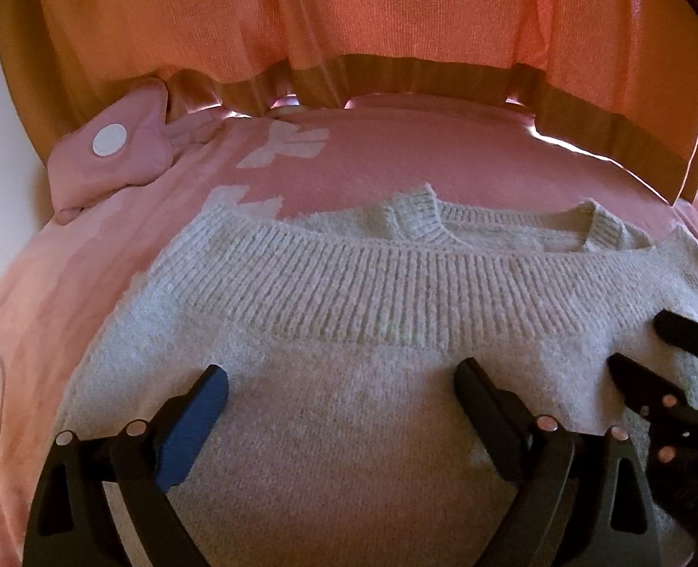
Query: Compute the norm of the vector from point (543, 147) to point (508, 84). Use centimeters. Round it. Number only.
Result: 10
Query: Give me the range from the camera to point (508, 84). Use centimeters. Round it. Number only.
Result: 29
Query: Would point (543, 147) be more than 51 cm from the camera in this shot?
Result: No.
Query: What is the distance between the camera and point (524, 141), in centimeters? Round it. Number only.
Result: 27
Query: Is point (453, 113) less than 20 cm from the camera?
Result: No.
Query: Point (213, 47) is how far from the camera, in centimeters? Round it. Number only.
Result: 23
